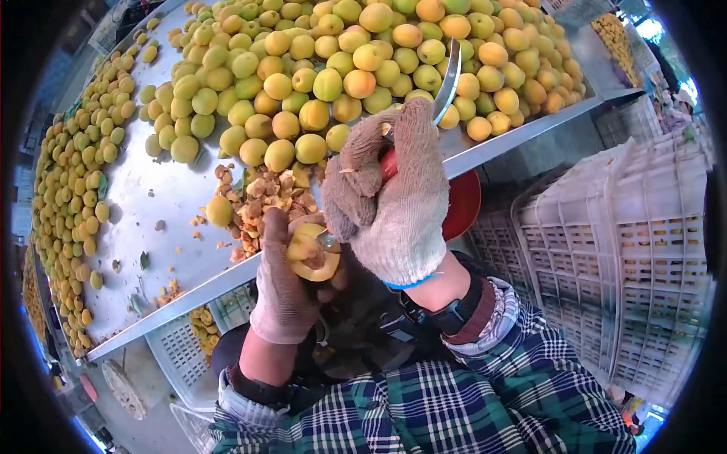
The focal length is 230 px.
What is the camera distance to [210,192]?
0.314 metres

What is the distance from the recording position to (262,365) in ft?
0.625

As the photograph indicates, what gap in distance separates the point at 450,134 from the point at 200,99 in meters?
0.414

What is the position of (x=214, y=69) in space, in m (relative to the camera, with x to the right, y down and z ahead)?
(-0.244, -0.245, 0.248)

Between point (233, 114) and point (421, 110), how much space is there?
308mm

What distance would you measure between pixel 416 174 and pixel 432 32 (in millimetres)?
292

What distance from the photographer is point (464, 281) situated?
178 millimetres

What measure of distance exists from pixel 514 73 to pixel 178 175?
594 mm

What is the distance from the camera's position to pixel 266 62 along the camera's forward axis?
0.257 metres

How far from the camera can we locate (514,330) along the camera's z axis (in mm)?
184

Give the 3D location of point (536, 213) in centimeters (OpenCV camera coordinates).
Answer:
(36.6, -2.1, 40.8)

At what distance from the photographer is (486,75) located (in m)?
0.270

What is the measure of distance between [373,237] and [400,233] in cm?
2.4

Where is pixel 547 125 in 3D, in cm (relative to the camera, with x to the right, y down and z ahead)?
(34.0, -18.5, 31.5)

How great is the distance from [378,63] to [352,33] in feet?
0.220

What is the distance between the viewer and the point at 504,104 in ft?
0.973

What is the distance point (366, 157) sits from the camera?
14.1 cm

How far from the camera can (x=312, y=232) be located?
0.697ft
